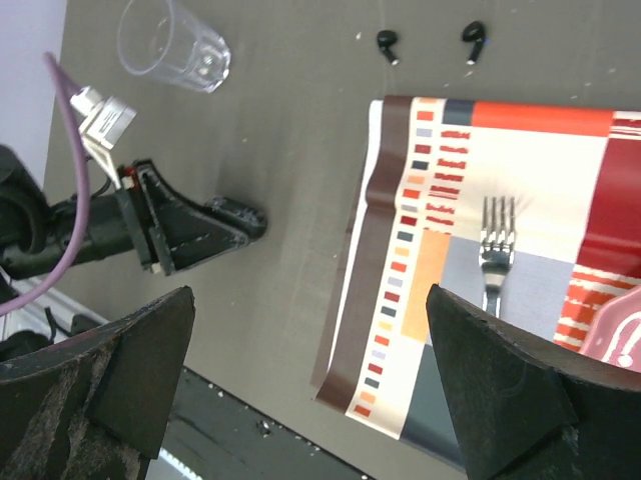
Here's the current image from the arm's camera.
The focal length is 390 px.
range to the spot at pixel x=527, y=405: 80 mm
3D dist the spot at pixel x=3, y=277 to the spot at pixel x=623, y=267: 471 mm
the spot at pixel x=623, y=267 z distance from camera: 272 mm
lens-to-spot at pixel x=91, y=24 distance: 573 mm
depth reading for the spot at pixel x=117, y=252: 357 mm
